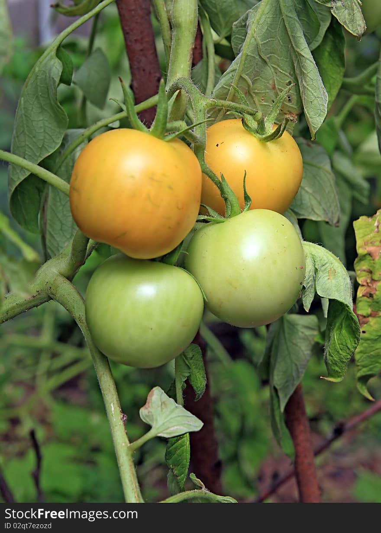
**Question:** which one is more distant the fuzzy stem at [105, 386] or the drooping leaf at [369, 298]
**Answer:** The drooping leaf is further.

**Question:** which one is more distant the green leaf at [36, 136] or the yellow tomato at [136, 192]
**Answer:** The green leaf is further.

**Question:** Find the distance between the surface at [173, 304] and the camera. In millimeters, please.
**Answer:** 440mm.

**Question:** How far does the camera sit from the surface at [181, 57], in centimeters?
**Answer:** It's about 48.3cm away.

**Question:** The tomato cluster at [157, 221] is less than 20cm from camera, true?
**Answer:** no

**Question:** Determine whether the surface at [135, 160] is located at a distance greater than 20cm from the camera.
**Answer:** yes

